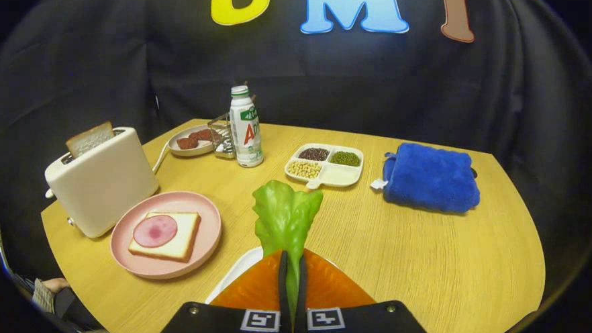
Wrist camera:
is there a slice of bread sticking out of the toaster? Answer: yes, a slice of bread is poking out of the top of the toaster.
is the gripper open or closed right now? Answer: it's closed, or nearly so, with its jaws pinching a green lettuce leaf.
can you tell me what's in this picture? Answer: a gripper holds a lettuce leaf over a wooden table with a toaster, a pink plate of bread topped with a round pink slice, a white bottle, a divided dish of beans, and a rolled blue towel, in front of a black cloth backdrop.
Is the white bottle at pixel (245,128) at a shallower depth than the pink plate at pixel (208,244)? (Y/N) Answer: N
